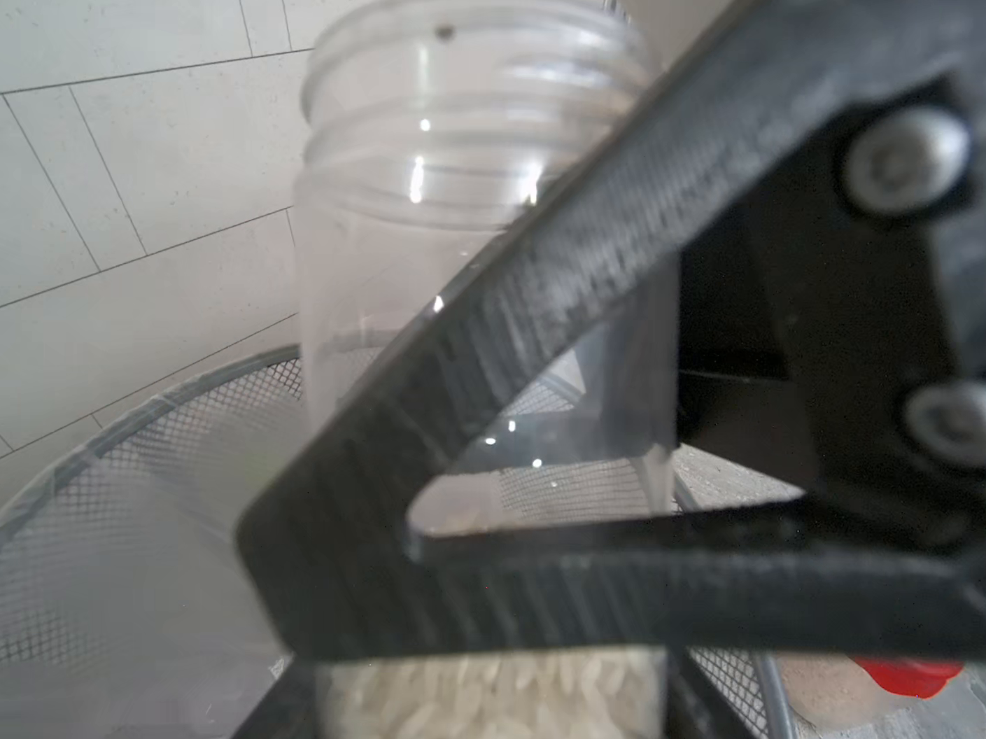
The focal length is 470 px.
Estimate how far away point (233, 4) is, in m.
0.382
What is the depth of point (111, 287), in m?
0.417
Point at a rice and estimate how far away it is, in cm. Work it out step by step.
Position in the image: (576, 702)
Endpoints: (318, 701), (664, 701)
Apparent span = 664 - 318 = 346 px
True span ~ 4.5 cm
Depth = focal length * true span / apparent span = 470 * 4.5 / 346 = 6.1 cm
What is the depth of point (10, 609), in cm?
15.0
